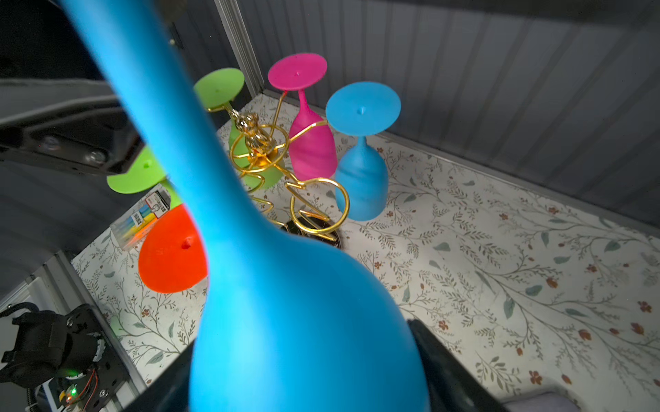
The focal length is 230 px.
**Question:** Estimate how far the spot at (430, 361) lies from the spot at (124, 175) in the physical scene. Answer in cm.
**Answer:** About 29.8 centimetres.

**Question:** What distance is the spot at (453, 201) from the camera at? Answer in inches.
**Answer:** About 19.8 inches.

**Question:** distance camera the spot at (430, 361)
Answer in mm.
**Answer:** About 63 millimetres.

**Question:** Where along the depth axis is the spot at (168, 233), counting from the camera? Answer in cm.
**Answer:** About 19.6 centimetres.

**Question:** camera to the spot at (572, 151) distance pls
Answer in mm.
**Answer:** About 433 millimetres.

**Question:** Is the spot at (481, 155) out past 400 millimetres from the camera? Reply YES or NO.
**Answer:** YES.

